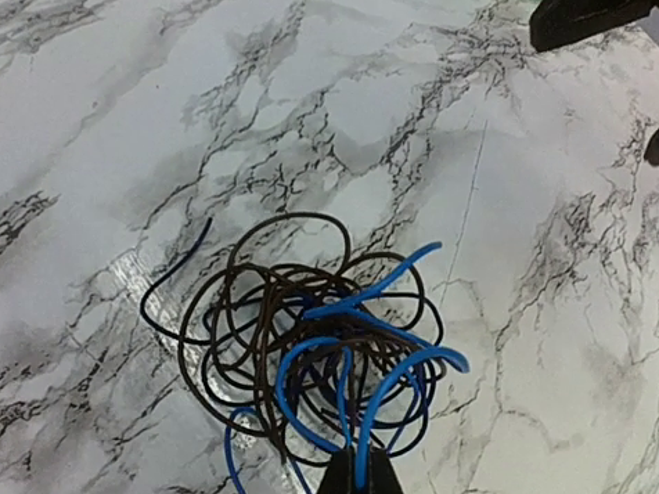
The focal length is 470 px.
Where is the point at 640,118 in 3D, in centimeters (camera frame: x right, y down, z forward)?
(26.0, -10.7, 32.2)

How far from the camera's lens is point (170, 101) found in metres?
0.221

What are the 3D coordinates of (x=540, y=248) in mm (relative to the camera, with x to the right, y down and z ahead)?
(116, 1, 240)

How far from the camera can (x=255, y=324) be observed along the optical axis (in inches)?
7.46

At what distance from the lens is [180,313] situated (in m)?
0.185

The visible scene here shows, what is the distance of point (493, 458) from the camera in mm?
190

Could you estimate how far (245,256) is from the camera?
0.658 ft

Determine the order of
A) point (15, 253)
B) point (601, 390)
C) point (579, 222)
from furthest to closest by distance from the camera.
point (579, 222)
point (601, 390)
point (15, 253)

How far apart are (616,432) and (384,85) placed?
238 mm

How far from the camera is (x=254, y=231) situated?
20.6 centimetres

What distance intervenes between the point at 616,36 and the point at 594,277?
0.949 feet

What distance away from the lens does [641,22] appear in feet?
1.355

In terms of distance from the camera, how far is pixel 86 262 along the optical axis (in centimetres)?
18.2

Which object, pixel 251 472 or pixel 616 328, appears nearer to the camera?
pixel 251 472

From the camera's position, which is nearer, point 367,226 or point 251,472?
point 251,472

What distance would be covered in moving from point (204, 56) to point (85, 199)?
0.340 ft

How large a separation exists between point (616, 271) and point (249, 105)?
0.771ft

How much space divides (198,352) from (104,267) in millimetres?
54

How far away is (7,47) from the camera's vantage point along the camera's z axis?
0.210 m

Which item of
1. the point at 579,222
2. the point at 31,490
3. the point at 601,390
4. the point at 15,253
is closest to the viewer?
the point at 31,490

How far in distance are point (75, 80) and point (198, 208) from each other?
104 millimetres

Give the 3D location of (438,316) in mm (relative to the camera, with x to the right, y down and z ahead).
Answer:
(50, 32, 211)

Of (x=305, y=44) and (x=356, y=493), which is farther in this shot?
(x=305, y=44)
